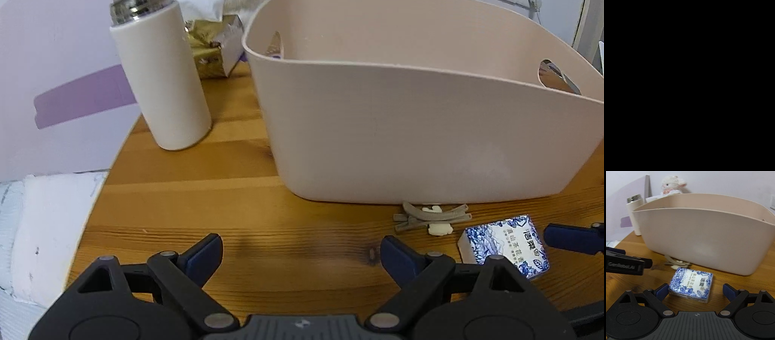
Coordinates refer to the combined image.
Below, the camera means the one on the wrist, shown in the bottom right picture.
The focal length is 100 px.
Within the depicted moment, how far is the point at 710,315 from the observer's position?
0.05m

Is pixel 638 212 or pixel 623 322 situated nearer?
pixel 623 322

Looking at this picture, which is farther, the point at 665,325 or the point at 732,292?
the point at 732,292

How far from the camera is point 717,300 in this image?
0.467ft

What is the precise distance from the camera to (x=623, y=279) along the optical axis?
0.19 metres

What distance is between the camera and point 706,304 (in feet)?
0.46

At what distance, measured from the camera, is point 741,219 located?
0.312ft

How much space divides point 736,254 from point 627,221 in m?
0.88

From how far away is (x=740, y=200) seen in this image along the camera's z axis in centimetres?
23.0

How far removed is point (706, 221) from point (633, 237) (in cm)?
33.5

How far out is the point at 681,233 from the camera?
15.1 centimetres

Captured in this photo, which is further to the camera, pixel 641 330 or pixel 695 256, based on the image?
pixel 695 256

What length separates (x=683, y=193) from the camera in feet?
1.74

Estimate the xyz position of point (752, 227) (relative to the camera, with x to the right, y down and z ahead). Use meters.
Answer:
(0.073, -0.035, 0.095)

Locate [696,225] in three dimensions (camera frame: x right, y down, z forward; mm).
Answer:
(8, -41, 129)

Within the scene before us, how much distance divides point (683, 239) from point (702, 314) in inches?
4.89

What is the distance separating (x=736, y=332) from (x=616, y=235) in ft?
3.94
